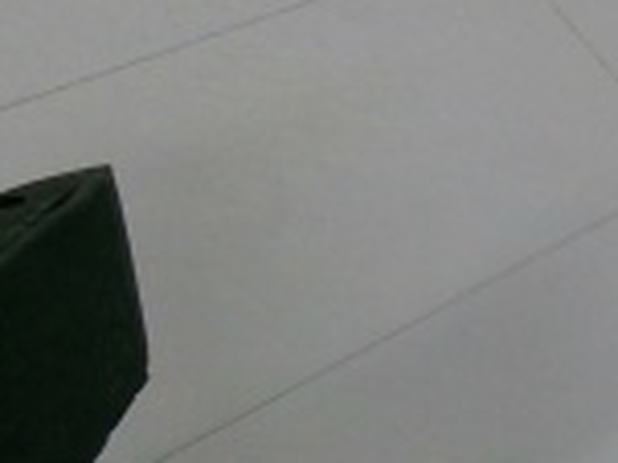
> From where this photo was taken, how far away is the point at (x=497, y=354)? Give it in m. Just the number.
0.190
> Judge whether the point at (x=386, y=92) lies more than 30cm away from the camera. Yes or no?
no
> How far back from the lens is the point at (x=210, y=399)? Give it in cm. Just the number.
18.7
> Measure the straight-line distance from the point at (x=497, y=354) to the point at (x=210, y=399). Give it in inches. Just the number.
2.4
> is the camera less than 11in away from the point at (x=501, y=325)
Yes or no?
yes
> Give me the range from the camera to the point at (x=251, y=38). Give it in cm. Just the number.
23.7
